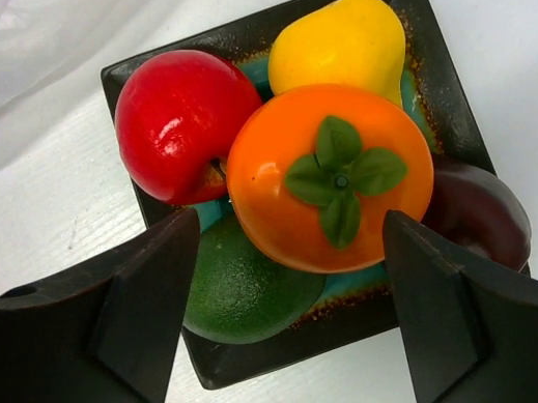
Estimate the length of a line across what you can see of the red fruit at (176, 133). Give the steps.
True size ≈ 7.6 cm
Edge pixels: (152, 195), (208, 54)
Size in the image = √((208 − 152)² + (195 − 54)²) = 152 px
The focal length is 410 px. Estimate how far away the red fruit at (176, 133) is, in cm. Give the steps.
Depth = focal length × true size / size in the image = 410 × 7.6 / 152 = 20.5 cm
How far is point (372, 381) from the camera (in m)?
0.26
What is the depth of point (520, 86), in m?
0.27
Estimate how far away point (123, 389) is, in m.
0.09
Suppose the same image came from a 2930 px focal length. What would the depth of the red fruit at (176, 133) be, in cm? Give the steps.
Depth = focal length × true size / size in the image = 2930 × 7.6 / 152 = 146.5 cm
